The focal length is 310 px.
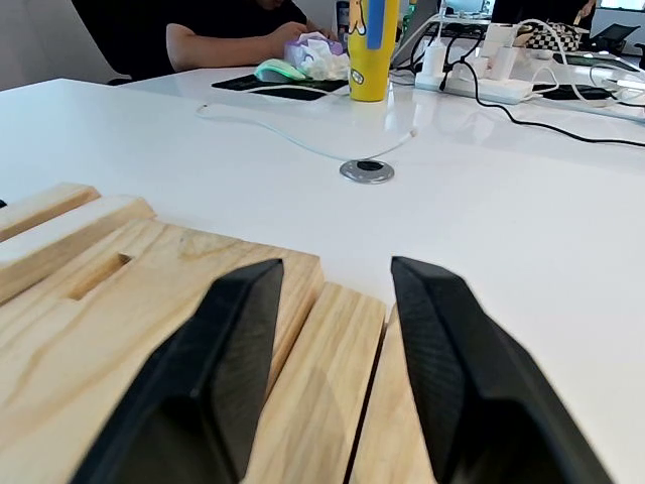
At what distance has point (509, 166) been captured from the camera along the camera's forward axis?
1.121 feet

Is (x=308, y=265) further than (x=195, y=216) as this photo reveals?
No

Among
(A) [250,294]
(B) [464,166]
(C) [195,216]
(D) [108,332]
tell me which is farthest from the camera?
(B) [464,166]

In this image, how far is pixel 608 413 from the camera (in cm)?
13.3

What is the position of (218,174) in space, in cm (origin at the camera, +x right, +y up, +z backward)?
(-11.1, 8.3, -31.1)

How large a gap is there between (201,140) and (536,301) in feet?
1.273

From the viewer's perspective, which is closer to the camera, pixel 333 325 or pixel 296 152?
pixel 333 325

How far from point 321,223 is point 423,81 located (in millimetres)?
569

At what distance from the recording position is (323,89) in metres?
0.636

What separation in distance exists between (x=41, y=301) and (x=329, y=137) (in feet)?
1.128

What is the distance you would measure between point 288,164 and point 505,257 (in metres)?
0.229

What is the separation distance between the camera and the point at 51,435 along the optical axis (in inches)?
4.04

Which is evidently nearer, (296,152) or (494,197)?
(494,197)

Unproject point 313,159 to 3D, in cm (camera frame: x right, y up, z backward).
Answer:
(-1.5, 11.0, -34.7)

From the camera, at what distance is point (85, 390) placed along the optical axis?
0.377 ft

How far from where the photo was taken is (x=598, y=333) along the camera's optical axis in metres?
0.168

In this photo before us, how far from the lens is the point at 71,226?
0.187 m

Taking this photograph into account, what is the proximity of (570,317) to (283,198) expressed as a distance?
22.4cm

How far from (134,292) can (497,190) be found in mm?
309

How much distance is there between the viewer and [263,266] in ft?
0.295

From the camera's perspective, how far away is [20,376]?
0.118m

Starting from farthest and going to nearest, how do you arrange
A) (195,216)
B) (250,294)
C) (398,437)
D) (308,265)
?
(195,216), (308,265), (398,437), (250,294)

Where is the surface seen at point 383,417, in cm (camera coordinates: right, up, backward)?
(2.1, -6.0, -11.3)
